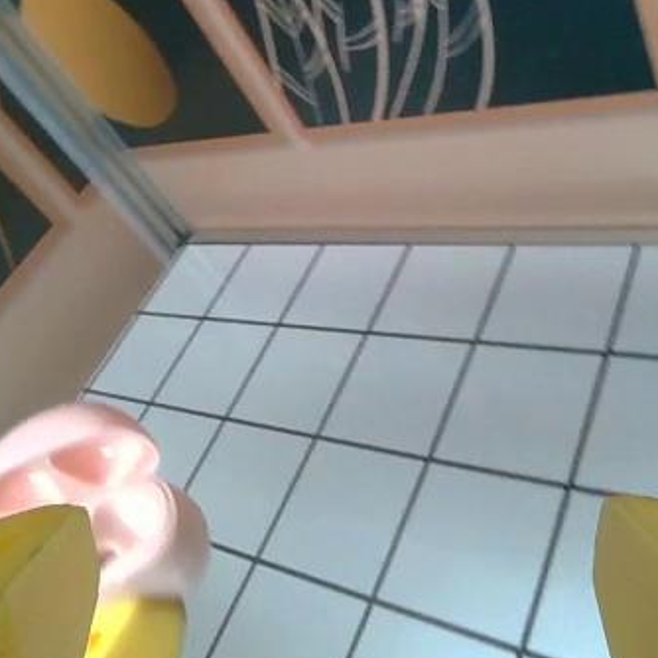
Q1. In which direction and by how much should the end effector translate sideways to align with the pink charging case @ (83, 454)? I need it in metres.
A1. 0.057 to the left

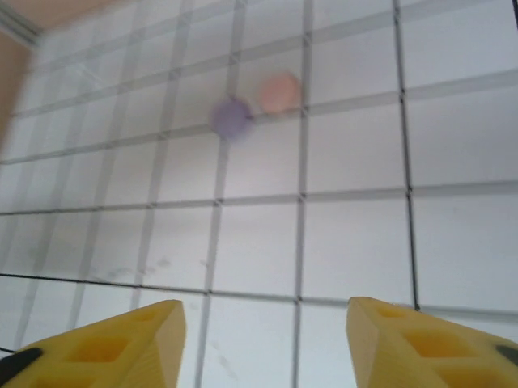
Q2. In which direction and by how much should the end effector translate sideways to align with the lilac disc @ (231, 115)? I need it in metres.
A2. 0.035 to the left

